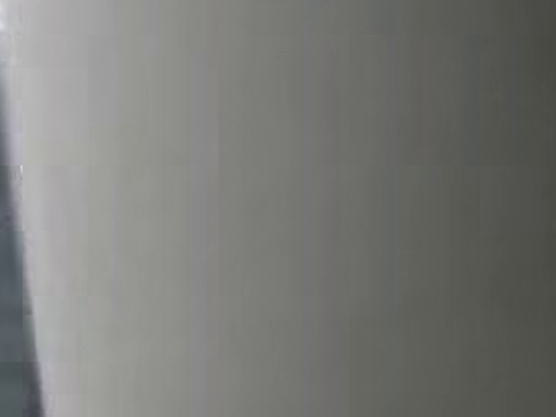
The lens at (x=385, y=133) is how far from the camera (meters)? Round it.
0.04 meters
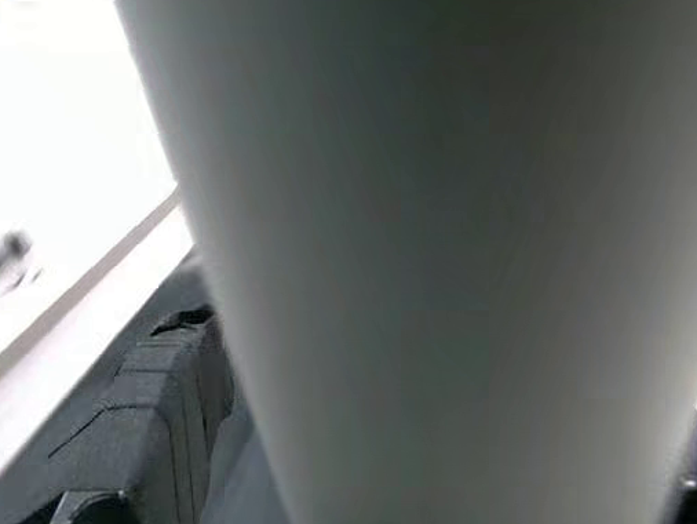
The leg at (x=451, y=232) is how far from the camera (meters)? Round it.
0.05 meters
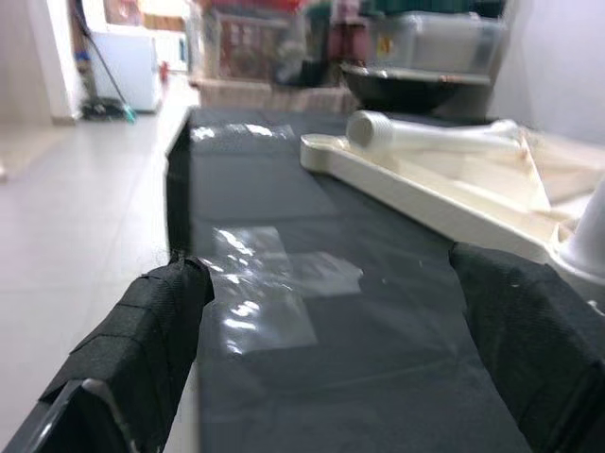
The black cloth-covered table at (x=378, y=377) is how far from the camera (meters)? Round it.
0.21 meters
